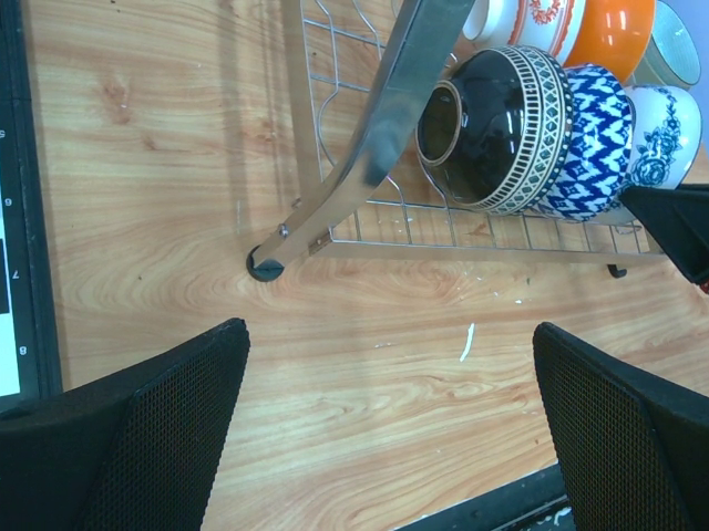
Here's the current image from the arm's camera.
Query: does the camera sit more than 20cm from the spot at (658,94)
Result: yes
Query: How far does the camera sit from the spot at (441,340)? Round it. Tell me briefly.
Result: About 36cm from the camera.
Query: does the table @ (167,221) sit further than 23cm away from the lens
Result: yes
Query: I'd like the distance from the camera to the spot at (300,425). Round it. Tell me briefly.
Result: 29cm.
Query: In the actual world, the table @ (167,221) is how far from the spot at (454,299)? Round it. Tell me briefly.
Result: I get 21cm.
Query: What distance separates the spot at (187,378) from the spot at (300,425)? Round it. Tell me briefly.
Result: Somewhere around 20cm.
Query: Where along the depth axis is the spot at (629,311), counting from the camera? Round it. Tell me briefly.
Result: 48cm or so.
